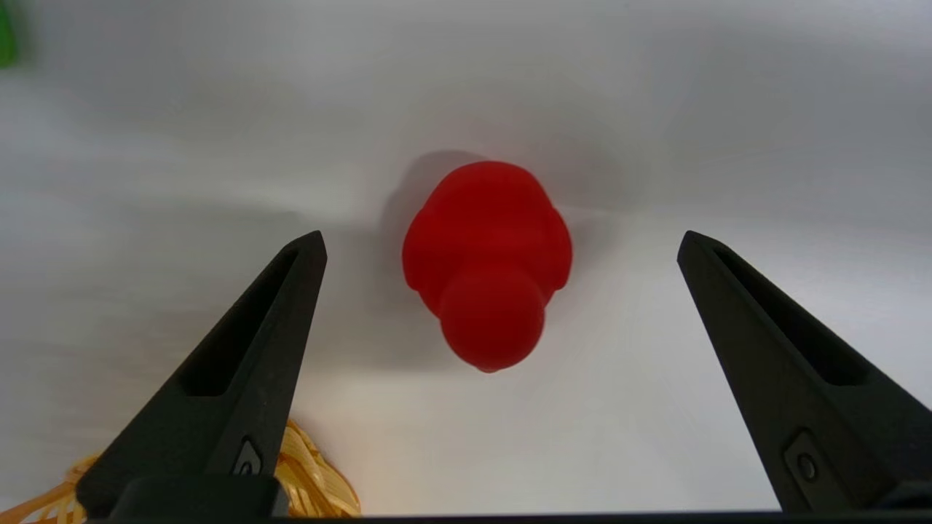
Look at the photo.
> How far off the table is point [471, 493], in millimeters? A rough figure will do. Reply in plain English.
Relative to the table, the height of point [471, 493] is 0mm.
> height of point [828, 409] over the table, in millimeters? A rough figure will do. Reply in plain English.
Point [828, 409] is 81mm above the table.
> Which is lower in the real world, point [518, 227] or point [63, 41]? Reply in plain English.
The one that's lower is point [63, 41].
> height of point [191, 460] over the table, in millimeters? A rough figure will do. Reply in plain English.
Relative to the table, the height of point [191, 460] is 88mm.
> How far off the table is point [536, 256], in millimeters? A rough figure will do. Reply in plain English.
Relative to the table, the height of point [536, 256] is 23mm.
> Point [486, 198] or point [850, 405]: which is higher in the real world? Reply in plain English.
The one that's higher is point [850, 405].
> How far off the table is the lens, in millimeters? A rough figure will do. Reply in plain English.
The camera is 136mm above the table.
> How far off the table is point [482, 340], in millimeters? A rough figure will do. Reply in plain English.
Measured up from the table, point [482, 340] is at 38mm.
